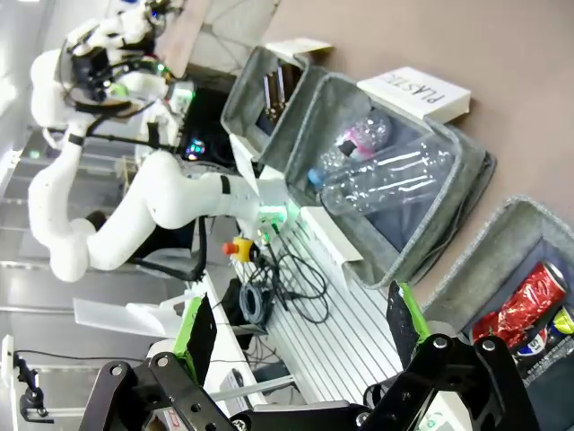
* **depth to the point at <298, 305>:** 882 mm
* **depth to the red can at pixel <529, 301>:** 276 mm
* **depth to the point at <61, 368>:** 2113 mm
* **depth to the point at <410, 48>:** 466 mm
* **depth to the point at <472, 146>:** 343 mm
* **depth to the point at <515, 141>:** 334 mm
